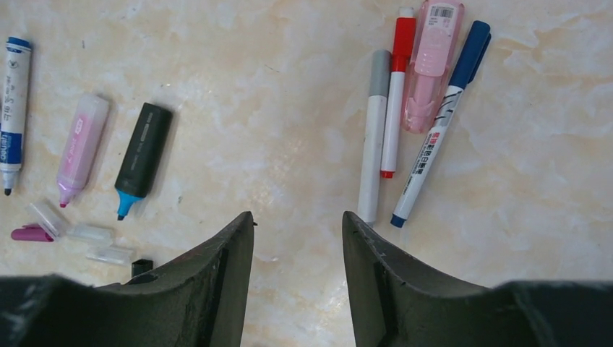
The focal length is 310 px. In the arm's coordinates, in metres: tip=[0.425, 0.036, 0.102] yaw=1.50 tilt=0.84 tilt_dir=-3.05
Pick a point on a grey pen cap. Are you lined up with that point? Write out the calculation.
Grey pen cap: at (382, 56)
Where the gripper would land if it went straight down: (321, 198)
Error right in the image ≈ 0.041 m
Error up in the image ≈ 0.097 m
Image right, in the arm's axes = (cos(yaw), sin(yaw)) = (cos(1.50), sin(1.50)) = (0.071, 0.997)
Image up, in the arm's axes = (-sin(yaw), cos(yaw)) = (-0.997, 0.071)
Move = error right · image right + error up · image up = 0.041 · (0.071, 0.997) + 0.097 · (-0.997, 0.071) = (-0.094, 0.048) m
Goal = tip + move = (0.425, 0.036) + (-0.094, 0.048) = (0.331, 0.084) m
Length of the move = √((-0.094)² + 0.048²) = 0.106 m
Lined up (within 0.02 m)? 0.106 ≥ 0.02, so no
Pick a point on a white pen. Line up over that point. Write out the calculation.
White pen: at (478, 40)
Where the gripper would land if it went straight down: (321, 198)
Error right in the image ≈ 0.101 m
Error up in the image ≈ 0.104 m
Image right, in the arm's axes = (cos(yaw), sin(yaw)) = (cos(1.50), sin(1.50)) = (0.071, 0.997)
Image up, in the arm's axes = (-sin(yaw), cos(yaw)) = (-0.997, 0.071)
Move = error right · image right + error up · image up = 0.101 · (0.071, 0.997) + 0.104 · (-0.997, 0.071) = (-0.097, 0.108) m
Goal = tip + move = (0.425, 0.036) + (-0.097, 0.108) = (0.328, 0.144) m
Length of the move = √((-0.097)² + 0.108²) = 0.145 m
Lined up to begin with (within 0.02 m)? 0.145 ≥ 0.02, so no
